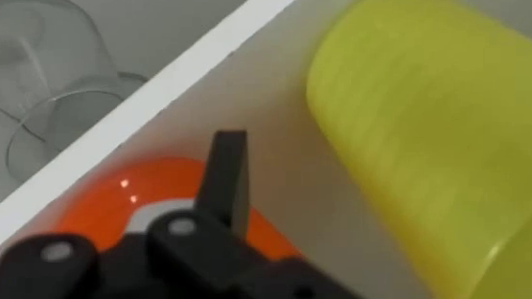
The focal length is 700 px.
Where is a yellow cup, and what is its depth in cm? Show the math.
Location: (453, 127)
Edge pixels: (406, 256), (526, 38)
Size in pixels = sqrt((526 - 406)^2 + (256 - 38)^2) = 249 px
Actual size: about 6.7 cm
Distance from the camera = focal length * actual size / size in pixels = 700 * 6.7 / 249 = 18.8 cm
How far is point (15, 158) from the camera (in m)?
0.40
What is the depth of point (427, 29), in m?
0.20
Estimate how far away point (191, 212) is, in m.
0.12
